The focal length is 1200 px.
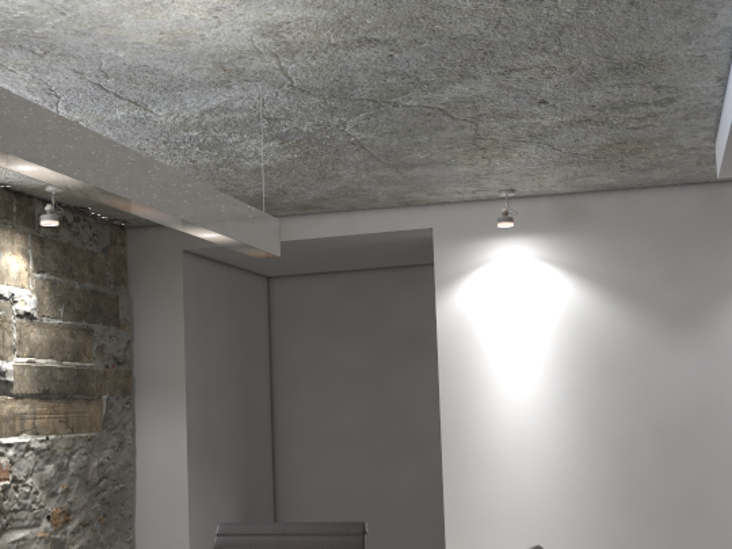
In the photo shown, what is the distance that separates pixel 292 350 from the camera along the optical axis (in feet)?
24.0

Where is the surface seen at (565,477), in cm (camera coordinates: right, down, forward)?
(92, 94, 553)

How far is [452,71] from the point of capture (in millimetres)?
3562

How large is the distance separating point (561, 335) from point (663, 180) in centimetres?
84

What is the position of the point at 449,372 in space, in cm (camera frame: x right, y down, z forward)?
(40, 46, 571)

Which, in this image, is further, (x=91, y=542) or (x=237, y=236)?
(x=91, y=542)

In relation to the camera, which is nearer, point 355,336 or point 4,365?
point 4,365

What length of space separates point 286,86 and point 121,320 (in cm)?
266

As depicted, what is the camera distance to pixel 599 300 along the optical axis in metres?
5.57

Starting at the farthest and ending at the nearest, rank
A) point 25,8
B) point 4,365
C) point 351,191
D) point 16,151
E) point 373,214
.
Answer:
point 373,214 > point 351,191 > point 4,365 > point 25,8 > point 16,151

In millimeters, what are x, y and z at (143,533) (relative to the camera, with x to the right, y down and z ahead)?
(-1122, 1303, 5996)

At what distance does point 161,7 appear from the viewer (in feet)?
9.59

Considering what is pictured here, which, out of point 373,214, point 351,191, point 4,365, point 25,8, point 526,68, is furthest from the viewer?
point 373,214

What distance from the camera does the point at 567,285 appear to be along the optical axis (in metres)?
5.62

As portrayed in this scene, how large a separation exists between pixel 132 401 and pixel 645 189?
8.98ft

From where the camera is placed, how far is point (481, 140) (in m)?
4.48

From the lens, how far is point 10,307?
4.97m

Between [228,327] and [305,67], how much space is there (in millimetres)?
3387

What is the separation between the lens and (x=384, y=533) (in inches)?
279

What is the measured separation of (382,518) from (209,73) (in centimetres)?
417

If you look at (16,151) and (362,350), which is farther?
(362,350)

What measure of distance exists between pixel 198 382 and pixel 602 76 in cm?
319

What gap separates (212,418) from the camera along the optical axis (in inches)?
250
